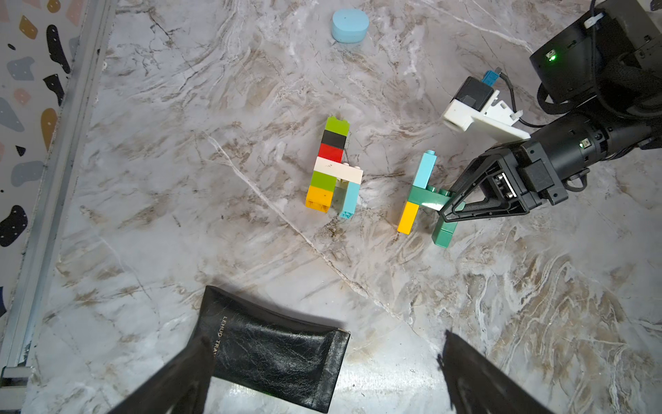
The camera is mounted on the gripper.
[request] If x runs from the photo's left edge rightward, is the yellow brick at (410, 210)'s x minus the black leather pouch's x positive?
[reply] yes
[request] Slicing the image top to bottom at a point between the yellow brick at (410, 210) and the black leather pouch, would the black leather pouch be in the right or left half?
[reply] left
